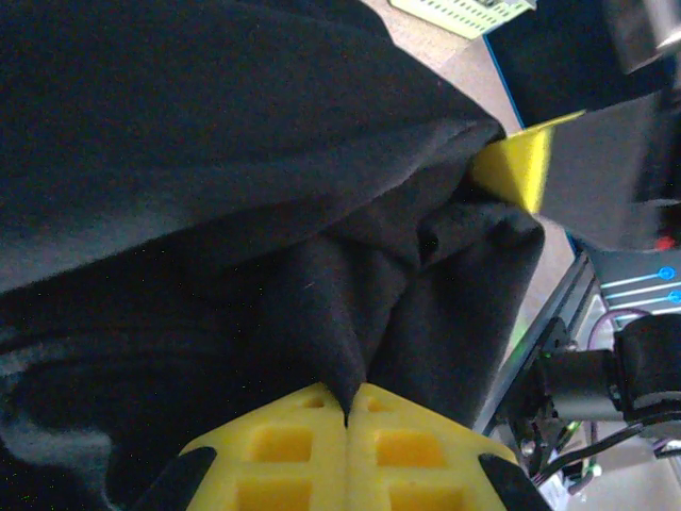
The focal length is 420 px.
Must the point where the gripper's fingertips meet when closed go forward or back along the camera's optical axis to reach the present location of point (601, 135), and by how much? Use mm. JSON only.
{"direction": "forward", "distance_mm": 63}

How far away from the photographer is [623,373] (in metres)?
0.332

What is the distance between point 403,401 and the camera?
0.080 metres

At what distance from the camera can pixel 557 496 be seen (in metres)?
0.367

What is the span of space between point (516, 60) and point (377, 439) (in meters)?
0.683

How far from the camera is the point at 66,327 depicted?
88 mm

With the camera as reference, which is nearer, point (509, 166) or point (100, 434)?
point (100, 434)

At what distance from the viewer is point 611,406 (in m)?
0.340

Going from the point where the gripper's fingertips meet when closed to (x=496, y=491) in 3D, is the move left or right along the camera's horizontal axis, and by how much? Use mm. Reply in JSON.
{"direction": "right", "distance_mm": 19}

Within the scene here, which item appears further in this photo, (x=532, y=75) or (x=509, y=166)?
(x=532, y=75)

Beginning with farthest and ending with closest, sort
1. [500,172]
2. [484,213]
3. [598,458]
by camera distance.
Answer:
[598,458], [500,172], [484,213]

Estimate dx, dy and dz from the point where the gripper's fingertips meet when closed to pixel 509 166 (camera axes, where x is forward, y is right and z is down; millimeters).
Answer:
(79, 69, -71)

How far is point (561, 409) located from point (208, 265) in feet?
1.253

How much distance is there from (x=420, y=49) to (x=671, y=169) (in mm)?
334

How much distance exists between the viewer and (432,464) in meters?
0.070

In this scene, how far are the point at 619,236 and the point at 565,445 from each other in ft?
1.074

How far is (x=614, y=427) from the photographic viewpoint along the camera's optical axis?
45.1cm

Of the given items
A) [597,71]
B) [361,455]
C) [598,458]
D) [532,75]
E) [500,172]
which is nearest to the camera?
[361,455]

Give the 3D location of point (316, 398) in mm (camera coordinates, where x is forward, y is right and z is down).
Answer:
(81, -5, 28)

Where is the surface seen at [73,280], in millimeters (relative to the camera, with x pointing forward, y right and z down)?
(91, -59, 6)

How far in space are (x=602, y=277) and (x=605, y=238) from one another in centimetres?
56.2

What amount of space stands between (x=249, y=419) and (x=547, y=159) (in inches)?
5.92

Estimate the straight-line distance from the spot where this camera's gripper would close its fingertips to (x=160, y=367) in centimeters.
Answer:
4.4

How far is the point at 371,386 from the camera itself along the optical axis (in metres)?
0.086

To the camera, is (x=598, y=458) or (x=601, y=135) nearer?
(x=601, y=135)

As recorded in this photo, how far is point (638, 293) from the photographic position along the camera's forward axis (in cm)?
61.1

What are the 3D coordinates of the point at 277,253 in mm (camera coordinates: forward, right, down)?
(102, -16, 0)
